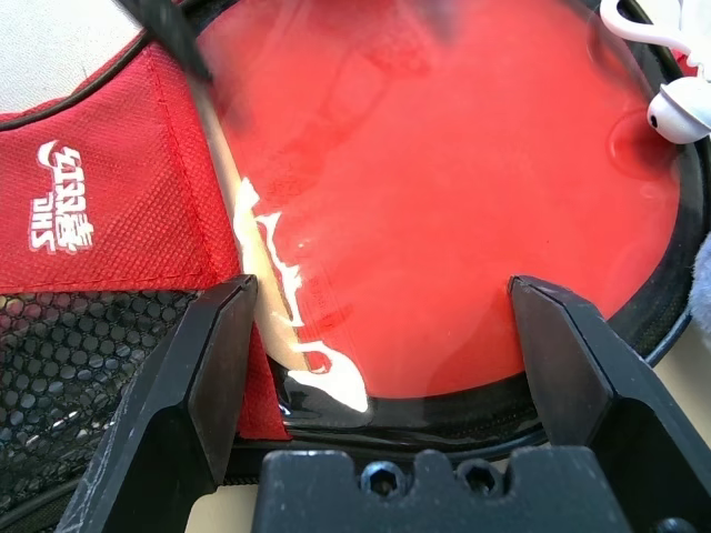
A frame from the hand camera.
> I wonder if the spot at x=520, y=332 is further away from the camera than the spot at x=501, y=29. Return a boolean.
False
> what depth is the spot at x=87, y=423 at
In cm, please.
11.3 centimeters
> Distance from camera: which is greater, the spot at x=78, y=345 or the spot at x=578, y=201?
The spot at x=578, y=201
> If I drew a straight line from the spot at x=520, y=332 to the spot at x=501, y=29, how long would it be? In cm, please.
11.4 centimeters
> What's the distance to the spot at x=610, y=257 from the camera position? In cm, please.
14.1 centimeters
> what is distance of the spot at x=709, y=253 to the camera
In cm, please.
13.9 centimeters
